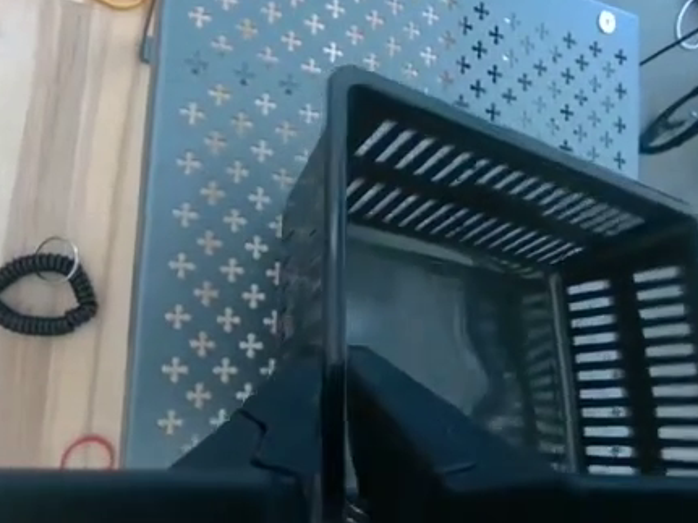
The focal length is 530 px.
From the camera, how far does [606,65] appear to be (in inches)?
9.63

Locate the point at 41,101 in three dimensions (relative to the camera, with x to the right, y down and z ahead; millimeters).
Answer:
(-161, -84, 259)

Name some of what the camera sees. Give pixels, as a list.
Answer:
- black mesh basket (507, 337)
- black coiled band (28, 297)

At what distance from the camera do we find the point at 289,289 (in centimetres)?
14.8

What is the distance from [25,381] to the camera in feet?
0.812

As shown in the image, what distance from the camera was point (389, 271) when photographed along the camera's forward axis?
187 mm

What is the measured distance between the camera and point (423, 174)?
0.162 metres

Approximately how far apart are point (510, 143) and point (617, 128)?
0.392ft

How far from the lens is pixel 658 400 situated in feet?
0.632

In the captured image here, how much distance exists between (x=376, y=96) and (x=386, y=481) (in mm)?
90

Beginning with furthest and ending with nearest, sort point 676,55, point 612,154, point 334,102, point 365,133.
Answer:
point 676,55, point 612,154, point 365,133, point 334,102

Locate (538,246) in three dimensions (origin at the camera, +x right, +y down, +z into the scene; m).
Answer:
(0.071, -0.005, 0.208)

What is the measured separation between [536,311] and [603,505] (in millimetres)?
191

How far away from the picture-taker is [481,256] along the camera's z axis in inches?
8.20

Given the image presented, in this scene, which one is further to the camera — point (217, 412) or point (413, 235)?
point (413, 235)

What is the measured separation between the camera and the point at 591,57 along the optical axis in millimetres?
240

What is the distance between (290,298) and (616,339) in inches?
5.23

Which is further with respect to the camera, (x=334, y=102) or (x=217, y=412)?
(x=217, y=412)
